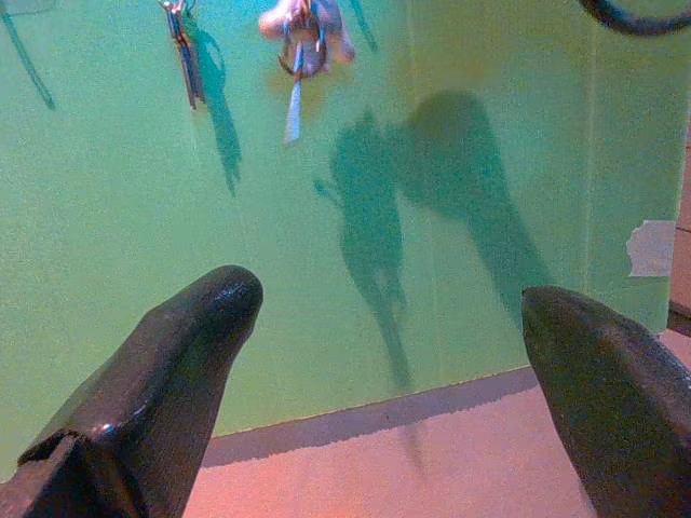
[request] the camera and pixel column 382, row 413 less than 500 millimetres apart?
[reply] yes
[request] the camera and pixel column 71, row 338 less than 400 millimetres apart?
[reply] yes
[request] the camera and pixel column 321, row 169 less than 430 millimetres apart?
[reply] yes
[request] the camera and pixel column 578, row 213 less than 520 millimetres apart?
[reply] yes
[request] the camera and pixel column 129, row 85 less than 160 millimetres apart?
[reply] no
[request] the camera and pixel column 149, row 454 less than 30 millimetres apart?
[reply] no
